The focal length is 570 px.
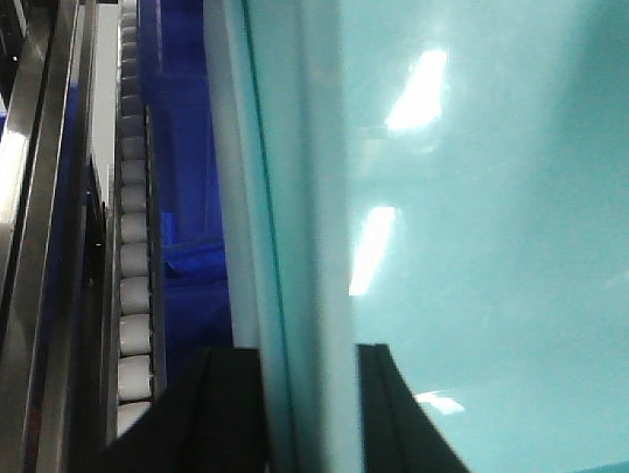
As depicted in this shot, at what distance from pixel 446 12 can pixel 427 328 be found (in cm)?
11.5

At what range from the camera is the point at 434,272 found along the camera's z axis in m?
0.219

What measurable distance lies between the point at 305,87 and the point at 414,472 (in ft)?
0.169

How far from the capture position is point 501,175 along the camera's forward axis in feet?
0.702

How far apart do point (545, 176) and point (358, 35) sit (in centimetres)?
8.5

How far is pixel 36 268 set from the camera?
0.429 m

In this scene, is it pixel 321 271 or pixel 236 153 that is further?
pixel 236 153

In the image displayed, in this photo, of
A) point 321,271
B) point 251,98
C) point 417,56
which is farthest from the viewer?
point 417,56

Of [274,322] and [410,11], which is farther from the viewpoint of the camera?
[410,11]

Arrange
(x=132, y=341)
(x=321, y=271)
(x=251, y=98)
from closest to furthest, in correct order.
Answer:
(x=321, y=271) → (x=251, y=98) → (x=132, y=341)

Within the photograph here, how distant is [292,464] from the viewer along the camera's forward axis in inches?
3.41

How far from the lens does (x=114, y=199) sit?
0.505m

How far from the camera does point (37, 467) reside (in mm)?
369

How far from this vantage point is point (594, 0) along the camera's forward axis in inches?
8.21

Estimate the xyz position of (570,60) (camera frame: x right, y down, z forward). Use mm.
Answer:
(91, -63, 210)

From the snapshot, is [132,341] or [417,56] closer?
[417,56]

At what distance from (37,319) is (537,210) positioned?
0.343 m

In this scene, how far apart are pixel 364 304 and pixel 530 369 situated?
6.8 centimetres

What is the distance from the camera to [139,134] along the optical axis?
1.791 ft

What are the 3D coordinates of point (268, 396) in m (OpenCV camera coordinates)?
(-0.007, 0.025, 0.092)

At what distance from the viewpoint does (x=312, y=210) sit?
0.258 feet

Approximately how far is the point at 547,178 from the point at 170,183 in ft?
1.306

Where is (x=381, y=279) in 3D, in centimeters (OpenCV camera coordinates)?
(2.5, 1.6, 21.7)
